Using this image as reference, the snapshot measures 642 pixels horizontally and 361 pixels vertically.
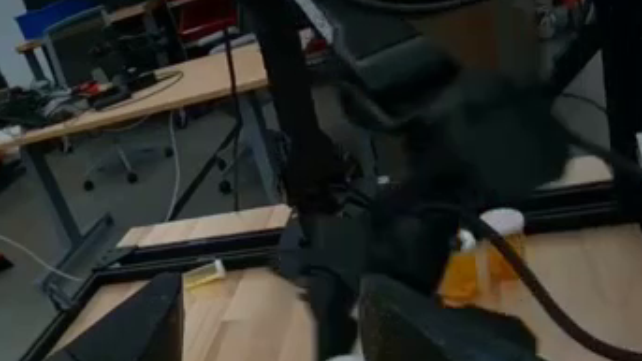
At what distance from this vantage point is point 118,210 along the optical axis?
10.881 ft

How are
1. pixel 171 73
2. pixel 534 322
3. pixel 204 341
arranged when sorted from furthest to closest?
pixel 171 73, pixel 204 341, pixel 534 322

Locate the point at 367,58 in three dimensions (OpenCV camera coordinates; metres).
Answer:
(0.030, -0.084, 0.433)

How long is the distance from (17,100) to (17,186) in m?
1.96

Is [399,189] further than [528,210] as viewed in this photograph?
No

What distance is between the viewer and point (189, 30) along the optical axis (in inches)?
142.65

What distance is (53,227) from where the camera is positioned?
3.37m

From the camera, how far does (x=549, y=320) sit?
62.4 cm

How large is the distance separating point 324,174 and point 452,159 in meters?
0.36

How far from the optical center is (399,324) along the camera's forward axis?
3.52 inches

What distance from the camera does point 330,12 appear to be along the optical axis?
471 millimetres

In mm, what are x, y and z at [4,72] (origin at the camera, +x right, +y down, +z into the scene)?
(-2681, -931, 4817)

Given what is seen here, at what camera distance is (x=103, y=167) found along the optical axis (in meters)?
4.13

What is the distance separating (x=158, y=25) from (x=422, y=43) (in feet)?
12.13

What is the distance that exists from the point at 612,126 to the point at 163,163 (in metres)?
3.45

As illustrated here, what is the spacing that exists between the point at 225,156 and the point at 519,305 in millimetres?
3129

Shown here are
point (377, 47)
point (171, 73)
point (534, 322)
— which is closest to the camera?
point (377, 47)

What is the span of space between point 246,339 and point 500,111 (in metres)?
0.45

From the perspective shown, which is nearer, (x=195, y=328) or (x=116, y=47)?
(x=195, y=328)

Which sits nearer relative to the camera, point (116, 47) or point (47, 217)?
point (116, 47)

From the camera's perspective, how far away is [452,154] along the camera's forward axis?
14.50 inches

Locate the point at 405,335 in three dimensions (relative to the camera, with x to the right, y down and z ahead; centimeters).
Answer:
(1.2, 2.2, 8.8)

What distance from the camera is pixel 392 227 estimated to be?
1.334 feet
